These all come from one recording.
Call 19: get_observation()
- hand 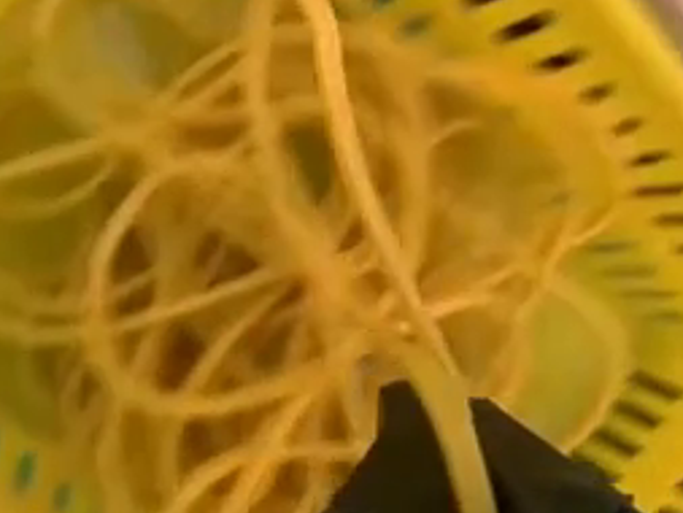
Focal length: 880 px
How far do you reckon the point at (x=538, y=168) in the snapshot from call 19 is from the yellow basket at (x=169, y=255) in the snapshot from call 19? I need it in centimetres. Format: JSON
{"answer_cm": 6.1}
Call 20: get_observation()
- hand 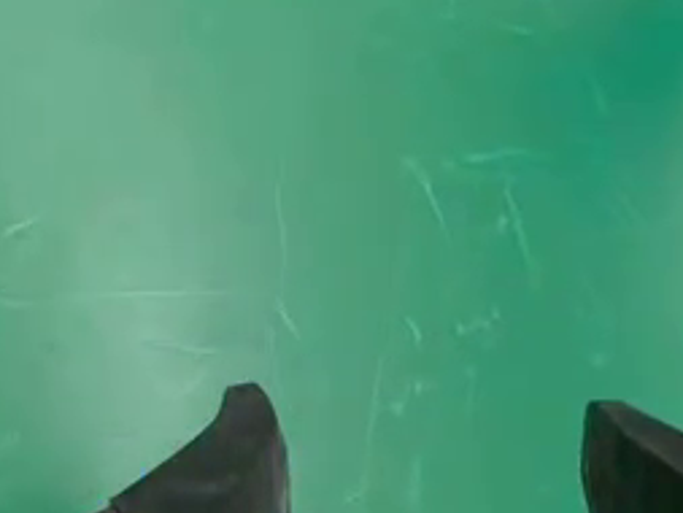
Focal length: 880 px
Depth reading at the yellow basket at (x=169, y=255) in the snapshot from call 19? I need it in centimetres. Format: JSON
{"answer_cm": 12.7}
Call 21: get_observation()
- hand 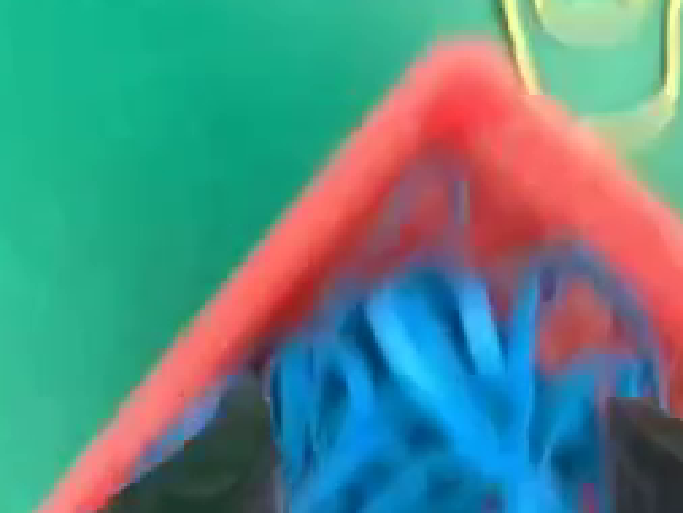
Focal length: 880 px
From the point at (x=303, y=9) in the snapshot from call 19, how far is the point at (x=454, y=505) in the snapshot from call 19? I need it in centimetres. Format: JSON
{"answer_cm": 7.9}
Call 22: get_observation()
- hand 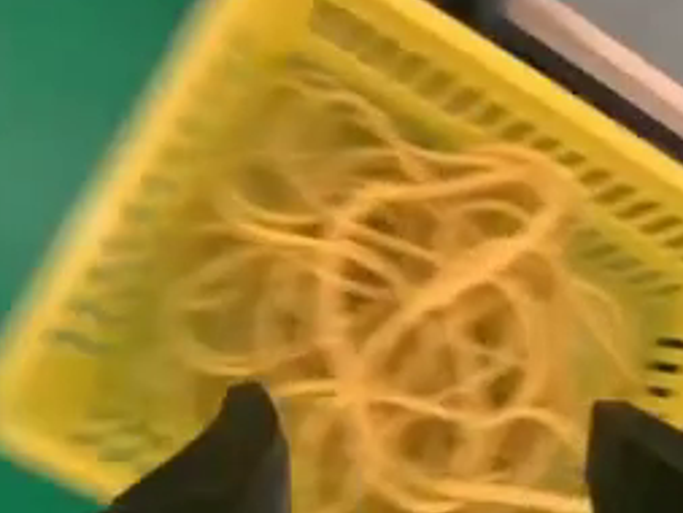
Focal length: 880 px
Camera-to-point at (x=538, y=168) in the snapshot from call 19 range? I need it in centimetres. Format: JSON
{"answer_cm": 14.4}
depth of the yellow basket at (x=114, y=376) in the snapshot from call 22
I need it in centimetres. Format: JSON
{"answer_cm": 20.1}
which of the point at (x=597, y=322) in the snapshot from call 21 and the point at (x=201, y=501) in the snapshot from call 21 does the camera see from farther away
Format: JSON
{"answer": "point at (x=597, y=322) in the snapshot from call 21"}
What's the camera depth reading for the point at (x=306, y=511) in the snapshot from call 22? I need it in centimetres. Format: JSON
{"answer_cm": 18.1}
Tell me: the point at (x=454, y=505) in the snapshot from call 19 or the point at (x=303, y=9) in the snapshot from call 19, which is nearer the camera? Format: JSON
{"answer": "point at (x=454, y=505) in the snapshot from call 19"}
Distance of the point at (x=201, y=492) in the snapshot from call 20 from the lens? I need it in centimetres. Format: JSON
{"answer_cm": 7.6}
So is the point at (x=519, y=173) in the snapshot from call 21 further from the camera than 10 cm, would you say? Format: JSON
{"answer": true}
